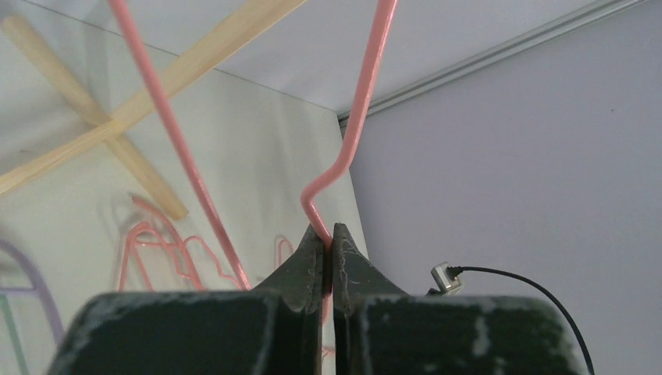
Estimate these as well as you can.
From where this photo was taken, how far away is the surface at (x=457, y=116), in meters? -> 0.792
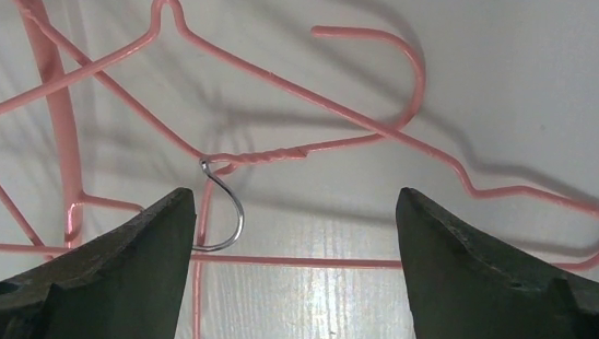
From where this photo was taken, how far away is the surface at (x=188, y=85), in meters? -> 0.216
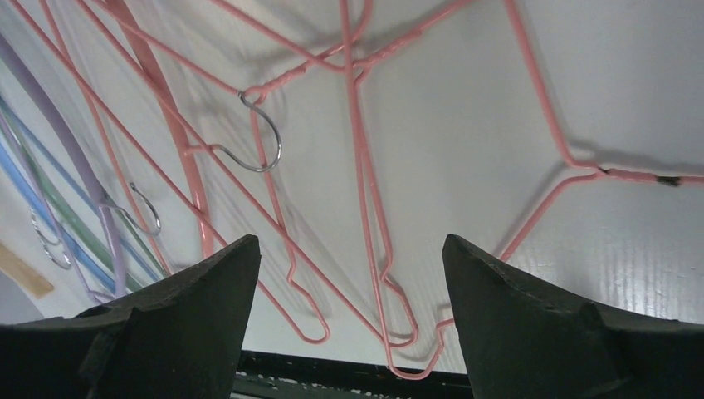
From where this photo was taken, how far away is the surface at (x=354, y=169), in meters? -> 0.241
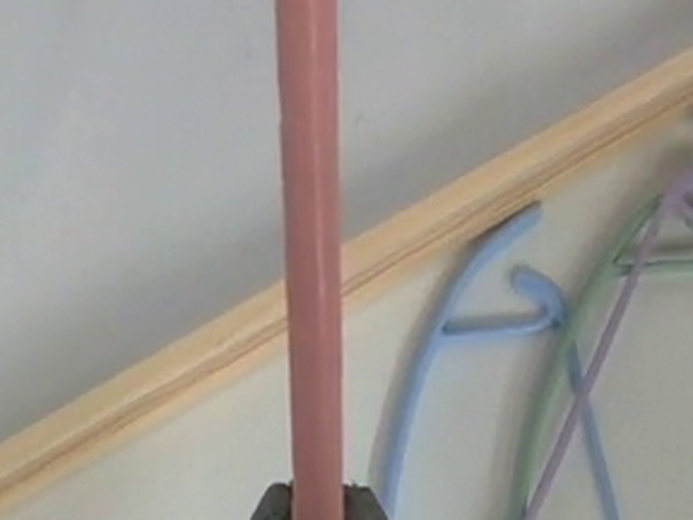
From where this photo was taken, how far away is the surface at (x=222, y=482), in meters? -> 0.467
